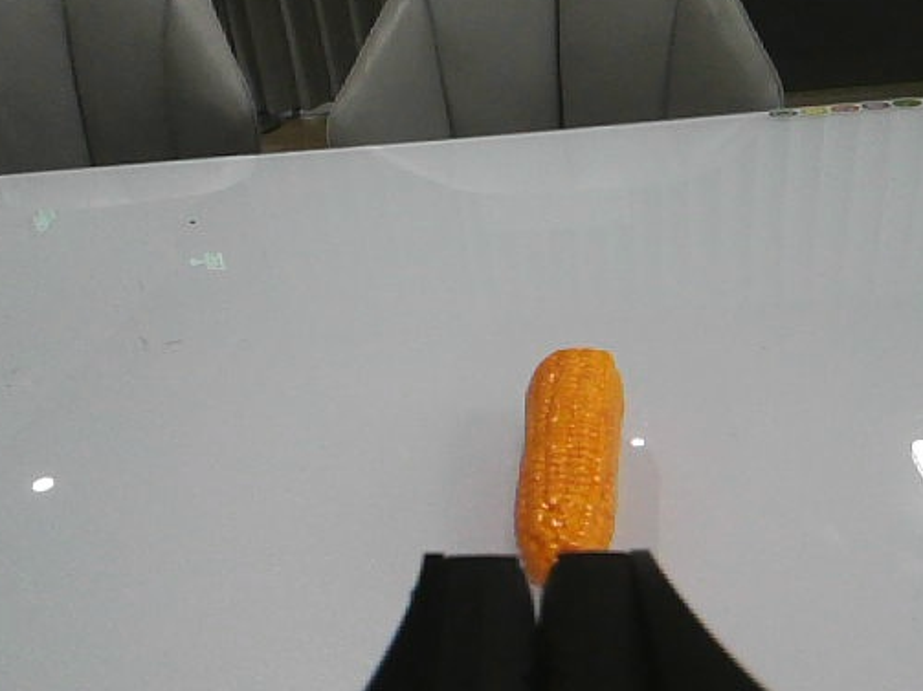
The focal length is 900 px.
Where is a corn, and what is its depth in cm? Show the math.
Position in the image: (567, 457)
Edges: (519, 463), (620, 473)
Size in the image = √((620 - 519)² + (473 - 463)²) = 101 px
Physical size ≈ 4.0 cm
Depth = focal length · physical size / size in the image = 900 · 4.0 / 101 = 35.6 cm
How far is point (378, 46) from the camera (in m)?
0.954
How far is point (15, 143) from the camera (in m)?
1.118
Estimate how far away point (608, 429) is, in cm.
37.2
